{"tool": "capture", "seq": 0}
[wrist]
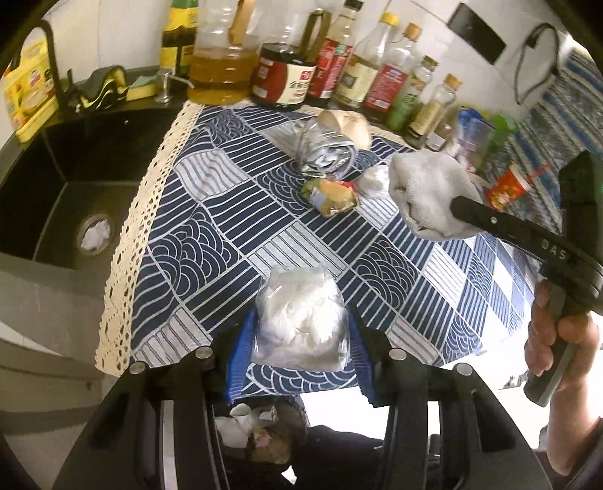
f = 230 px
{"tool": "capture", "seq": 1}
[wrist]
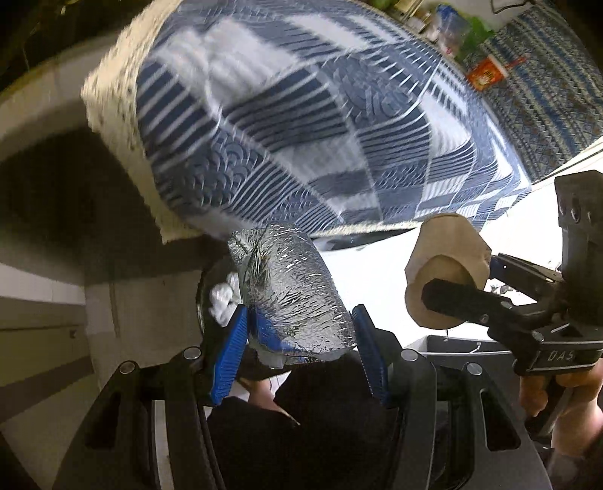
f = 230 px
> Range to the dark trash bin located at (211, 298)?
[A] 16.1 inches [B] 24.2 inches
A
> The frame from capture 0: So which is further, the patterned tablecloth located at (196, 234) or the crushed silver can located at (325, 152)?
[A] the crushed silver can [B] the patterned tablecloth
A
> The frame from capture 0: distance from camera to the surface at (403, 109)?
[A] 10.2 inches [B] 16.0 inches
B
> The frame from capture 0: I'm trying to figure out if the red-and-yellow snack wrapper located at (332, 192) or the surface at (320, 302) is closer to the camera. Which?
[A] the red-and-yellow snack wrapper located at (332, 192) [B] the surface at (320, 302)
B
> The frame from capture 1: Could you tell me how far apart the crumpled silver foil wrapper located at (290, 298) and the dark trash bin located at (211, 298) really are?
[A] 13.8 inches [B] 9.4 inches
A
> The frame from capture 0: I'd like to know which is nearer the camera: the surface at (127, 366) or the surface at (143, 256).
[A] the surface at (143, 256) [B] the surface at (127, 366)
B
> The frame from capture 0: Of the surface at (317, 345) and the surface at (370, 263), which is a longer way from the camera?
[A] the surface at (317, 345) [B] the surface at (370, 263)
B
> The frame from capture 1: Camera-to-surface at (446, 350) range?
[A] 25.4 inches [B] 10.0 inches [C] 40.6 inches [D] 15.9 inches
C
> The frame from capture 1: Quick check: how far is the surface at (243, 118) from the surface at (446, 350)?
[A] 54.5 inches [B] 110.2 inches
A
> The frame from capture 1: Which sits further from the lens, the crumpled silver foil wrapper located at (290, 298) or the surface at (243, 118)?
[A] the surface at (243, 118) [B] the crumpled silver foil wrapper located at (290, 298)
A
